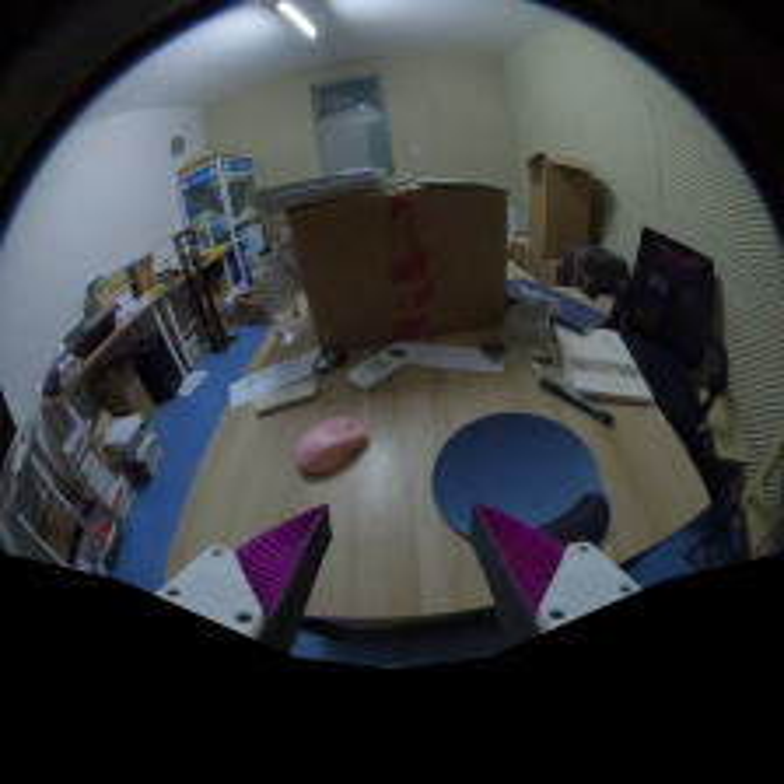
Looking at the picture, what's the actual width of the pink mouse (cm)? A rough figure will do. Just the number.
7
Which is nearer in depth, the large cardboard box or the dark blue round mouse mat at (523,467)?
dark blue round mouse mat
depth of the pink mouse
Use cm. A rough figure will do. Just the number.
40
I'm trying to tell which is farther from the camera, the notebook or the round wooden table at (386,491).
notebook
